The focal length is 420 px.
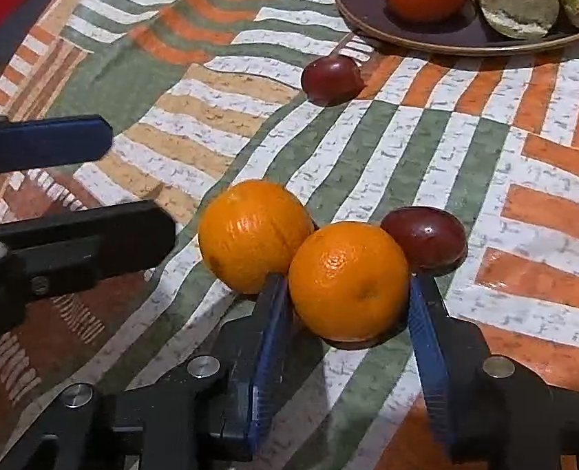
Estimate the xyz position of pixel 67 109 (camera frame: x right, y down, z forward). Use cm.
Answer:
(-14.8, -7.7, 24.4)

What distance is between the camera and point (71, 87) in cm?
25.2

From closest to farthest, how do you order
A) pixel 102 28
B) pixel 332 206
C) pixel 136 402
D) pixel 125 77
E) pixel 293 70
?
1. pixel 136 402
2. pixel 332 206
3. pixel 293 70
4. pixel 125 77
5. pixel 102 28

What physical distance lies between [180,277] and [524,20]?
17.8 cm

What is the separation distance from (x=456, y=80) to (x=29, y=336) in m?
0.21

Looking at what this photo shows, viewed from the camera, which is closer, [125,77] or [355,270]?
[355,270]

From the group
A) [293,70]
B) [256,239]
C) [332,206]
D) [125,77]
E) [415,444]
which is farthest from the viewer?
[125,77]

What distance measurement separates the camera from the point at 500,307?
11.2 centimetres

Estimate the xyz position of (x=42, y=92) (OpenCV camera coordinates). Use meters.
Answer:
(-0.224, -0.117, 0.317)

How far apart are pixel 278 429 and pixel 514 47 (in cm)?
16.4

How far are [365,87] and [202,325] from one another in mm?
122

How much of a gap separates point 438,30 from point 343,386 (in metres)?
0.17

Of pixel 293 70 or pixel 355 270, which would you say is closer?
pixel 355 270

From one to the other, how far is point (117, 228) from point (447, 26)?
0.577 ft

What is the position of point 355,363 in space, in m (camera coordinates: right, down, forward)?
(0.018, 0.038, 0.120)

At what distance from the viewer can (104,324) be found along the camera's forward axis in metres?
0.15

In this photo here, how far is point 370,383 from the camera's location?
114mm

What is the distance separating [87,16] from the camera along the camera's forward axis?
0.33 meters

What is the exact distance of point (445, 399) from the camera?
7.2 cm

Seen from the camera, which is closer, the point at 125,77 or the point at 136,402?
the point at 136,402

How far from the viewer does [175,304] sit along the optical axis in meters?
0.15

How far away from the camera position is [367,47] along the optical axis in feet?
0.65

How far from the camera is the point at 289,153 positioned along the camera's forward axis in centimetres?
17.2
